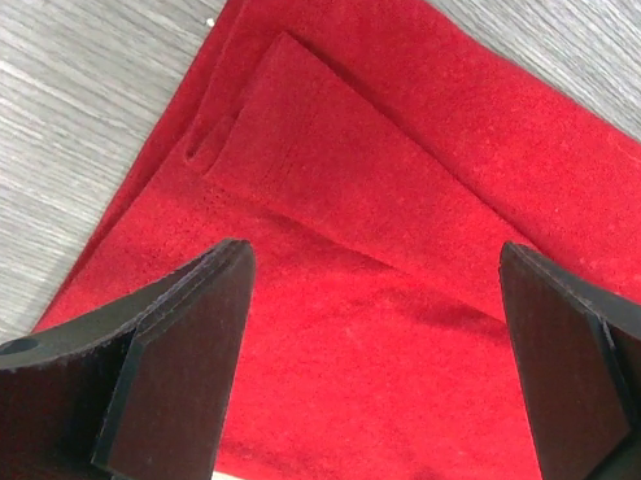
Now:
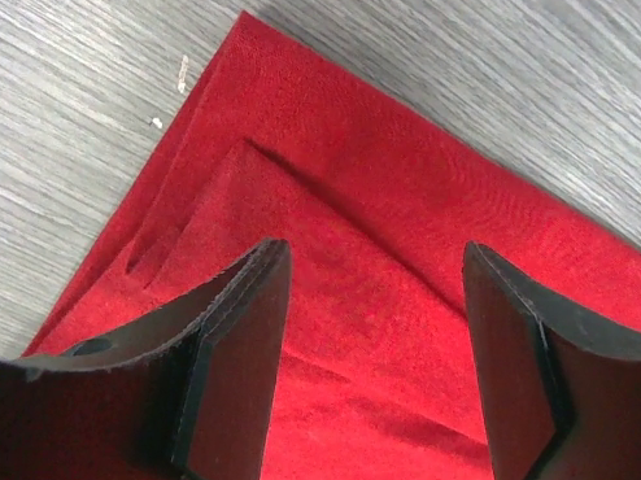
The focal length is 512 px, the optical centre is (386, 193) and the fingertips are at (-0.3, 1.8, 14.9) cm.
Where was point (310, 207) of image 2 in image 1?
[344, 94]
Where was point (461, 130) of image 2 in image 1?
[472, 30]
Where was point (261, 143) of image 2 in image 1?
[302, 35]
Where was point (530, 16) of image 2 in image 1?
out of view
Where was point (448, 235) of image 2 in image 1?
[461, 122]
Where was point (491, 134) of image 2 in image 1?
[496, 33]
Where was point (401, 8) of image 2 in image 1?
out of view
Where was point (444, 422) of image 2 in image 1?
[469, 301]
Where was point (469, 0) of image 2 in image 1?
out of view
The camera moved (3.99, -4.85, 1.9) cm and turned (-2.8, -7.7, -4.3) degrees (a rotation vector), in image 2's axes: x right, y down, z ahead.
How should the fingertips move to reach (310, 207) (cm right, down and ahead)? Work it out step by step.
Same point in image 1: (344, 94)
Lens distortion: small
Without the rotation = (344, 94) rotated by (2.8, 7.7, 4.3) degrees = (421, 68)
Parallax in y = 68 - 207 = -139 px
Pixels from centre = 68 - 193 = -125 px
Depth = (focal length · move down - pixels from centre · move ahead) / parallax = (512 · (-4.85) - (-125) · 1.9) / (-139) = (-2483.2 - (-237.5)) / (-139) = -2245.7 / (-139) = 16.2 cm
Right of the camera = (x - centre x) · depth / focal length = (310 - 386) · 16.2 / 512 = -2.4 cm
Down from the camera = (y - centre y) · depth / focal length = (207 - 193) · 16.2 / 512 = 0.4 cm
Offset = (right, down, depth) - fingertips = (-2.4, 0.4, 16.2) - (-0.3, 1.8, 14.9) = (-2.1, -1.4, 1.3) cm
Between the fingers? no
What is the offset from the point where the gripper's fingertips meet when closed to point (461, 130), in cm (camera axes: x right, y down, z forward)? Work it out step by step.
Same point in image 1: (472, 30)
Lens distortion: small
Without the rotation = (472, 30) rotated by (2.8, 7.7, 4.3) degrees = (561, 6)
Parallax in y = 6 - 130 = -124 px
Pixels from centre = 6 - 193 = -187 px
Depth = (focal length · move down - pixels from centre · move ahead) / parallax = (512 · (-4.85) - (-187) · 1.9) / (-124) = (-2483.2 - (-355.3)) / (-124) = -2127.9 / (-124) = 17.2 cm
Right of the camera = (x - centre x) · depth / focal length = (461 - 386) · 17.2 / 512 = 2.5 cm
Down from the camera = (y - centre y) · depth / focal length = (130 - 193) · 17.2 / 512 = -2.1 cm
Offset = (right, down, depth) - fingertips = (2.5, -2.1, 17.2) - (-0.3, 1.8, 14.9) = (2.8, -3.9, 2.3) cm
Between the fingers? no
